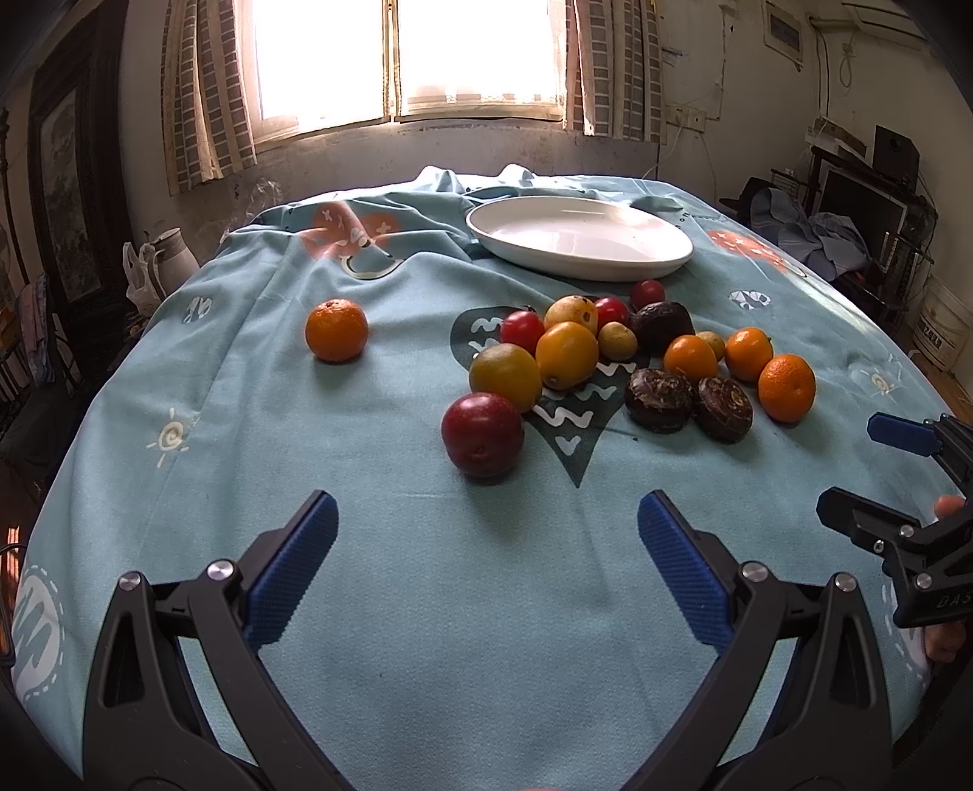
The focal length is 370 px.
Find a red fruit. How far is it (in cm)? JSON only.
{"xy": [481, 424], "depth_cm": 16.1}
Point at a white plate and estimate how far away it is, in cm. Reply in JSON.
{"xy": [569, 237], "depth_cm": 41.9}
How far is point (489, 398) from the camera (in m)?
0.170
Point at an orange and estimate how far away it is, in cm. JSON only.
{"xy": [785, 388], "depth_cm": 18.2}
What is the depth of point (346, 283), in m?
0.315
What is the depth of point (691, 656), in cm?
10.2
